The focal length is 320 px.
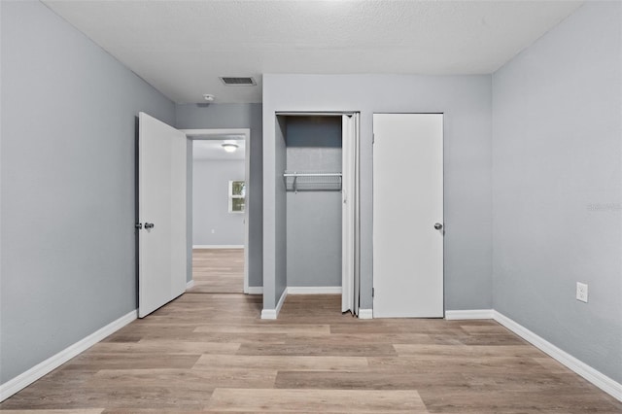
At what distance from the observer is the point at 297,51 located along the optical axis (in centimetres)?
271

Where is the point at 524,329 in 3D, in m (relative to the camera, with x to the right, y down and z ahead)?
(1.79, 1.03, 2.67)

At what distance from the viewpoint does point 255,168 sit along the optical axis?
417cm

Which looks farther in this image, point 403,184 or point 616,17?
point 403,184

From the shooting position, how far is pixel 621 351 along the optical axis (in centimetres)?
187

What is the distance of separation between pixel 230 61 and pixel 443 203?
8.02 feet

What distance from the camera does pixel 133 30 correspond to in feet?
7.93

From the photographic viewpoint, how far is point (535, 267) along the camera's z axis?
257 centimetres

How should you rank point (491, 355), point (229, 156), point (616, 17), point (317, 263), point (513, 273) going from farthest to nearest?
1. point (229, 156)
2. point (317, 263)
3. point (513, 273)
4. point (491, 355)
5. point (616, 17)

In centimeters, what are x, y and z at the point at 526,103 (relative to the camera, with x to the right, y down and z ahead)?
(181, -87, 267)

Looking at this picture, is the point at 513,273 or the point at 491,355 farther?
the point at 513,273

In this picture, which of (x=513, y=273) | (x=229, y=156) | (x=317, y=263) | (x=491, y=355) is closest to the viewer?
(x=491, y=355)

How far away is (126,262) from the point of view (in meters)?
3.06

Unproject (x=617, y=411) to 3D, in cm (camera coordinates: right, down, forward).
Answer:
(168, 112, 174)

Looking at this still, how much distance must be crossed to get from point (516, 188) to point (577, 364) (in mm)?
1391

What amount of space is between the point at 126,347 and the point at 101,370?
353 mm

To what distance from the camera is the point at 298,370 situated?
2.15m

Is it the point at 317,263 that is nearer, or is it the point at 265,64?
the point at 265,64

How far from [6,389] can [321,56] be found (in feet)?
10.4

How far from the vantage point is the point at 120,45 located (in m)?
2.65

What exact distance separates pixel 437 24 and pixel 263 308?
2.85 m

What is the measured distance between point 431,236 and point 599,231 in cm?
130

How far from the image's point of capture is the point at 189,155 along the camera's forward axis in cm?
446
